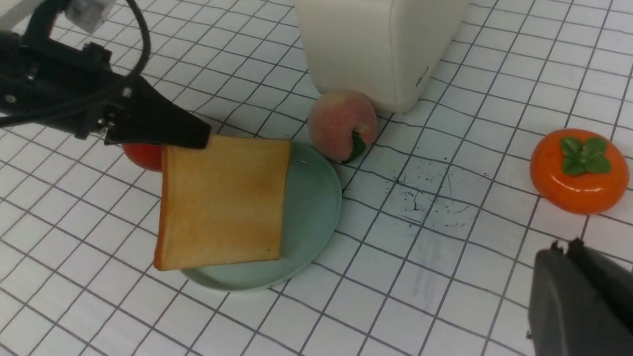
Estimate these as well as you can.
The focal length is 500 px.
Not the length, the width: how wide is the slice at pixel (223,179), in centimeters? I'd estimate 11.1 cm.
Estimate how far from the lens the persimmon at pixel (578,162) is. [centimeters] The camera is 46.4 cm from the persimmon at pixel (578,162).
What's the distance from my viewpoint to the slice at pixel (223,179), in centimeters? Close to 46.4 cm.
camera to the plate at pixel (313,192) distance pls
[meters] Close to 0.553 m.
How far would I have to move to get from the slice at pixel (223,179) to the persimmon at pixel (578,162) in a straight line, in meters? About 0.324 m apart.
